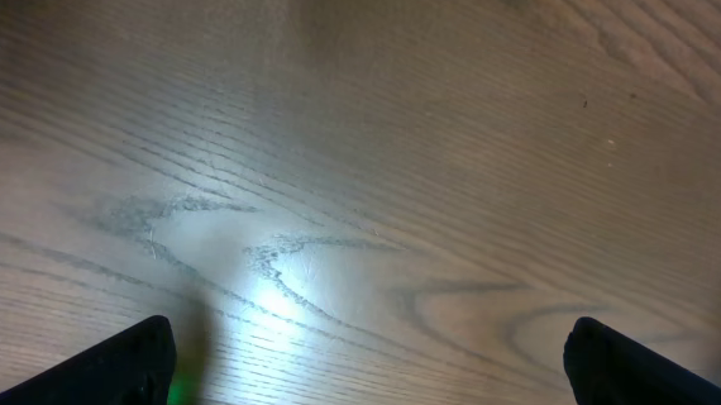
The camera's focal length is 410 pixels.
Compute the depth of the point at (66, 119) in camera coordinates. 24.7 centimeters.
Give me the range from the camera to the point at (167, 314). 29.7 centimeters.
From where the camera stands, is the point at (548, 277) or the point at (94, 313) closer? The point at (94, 313).
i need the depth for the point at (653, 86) 29.1 centimeters.
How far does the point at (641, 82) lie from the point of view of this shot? 28.9 centimeters.
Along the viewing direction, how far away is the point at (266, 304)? 30.5 centimeters.
